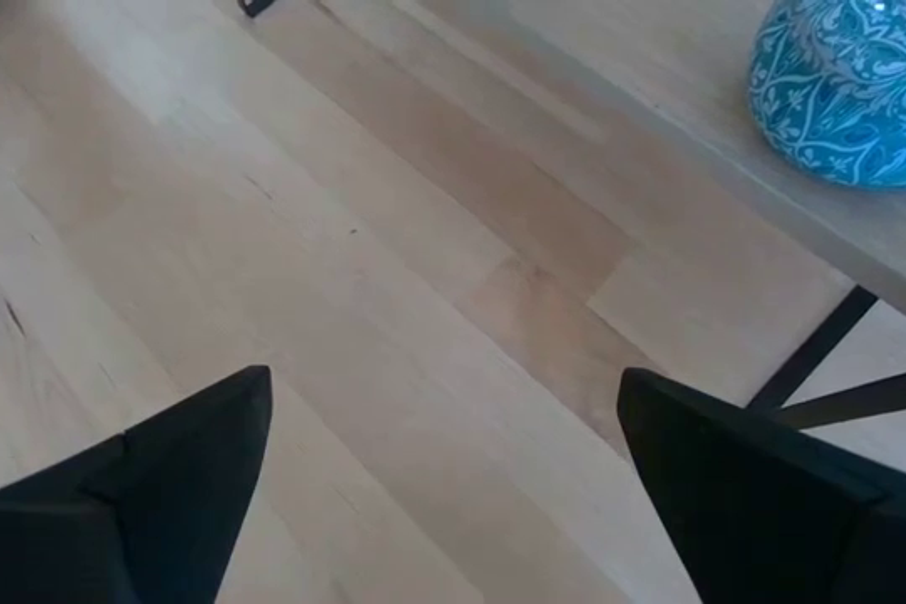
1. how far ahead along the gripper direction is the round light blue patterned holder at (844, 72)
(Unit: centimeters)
Around 2.8 centimeters to go.
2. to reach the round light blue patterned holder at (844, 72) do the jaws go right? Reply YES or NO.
YES.
